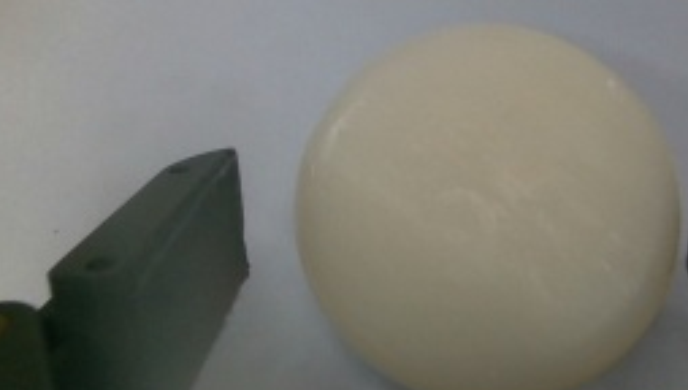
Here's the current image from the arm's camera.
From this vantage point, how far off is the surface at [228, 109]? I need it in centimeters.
Approximately 14.7cm.
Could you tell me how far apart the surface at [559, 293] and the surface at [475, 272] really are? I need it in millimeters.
Straight line: 11mm.
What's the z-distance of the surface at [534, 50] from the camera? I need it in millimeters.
Looks like 81mm.
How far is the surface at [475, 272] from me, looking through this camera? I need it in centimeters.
Looks like 7.3cm.
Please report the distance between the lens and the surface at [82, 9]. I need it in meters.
It's about 0.162m away.
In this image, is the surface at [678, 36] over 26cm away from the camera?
no
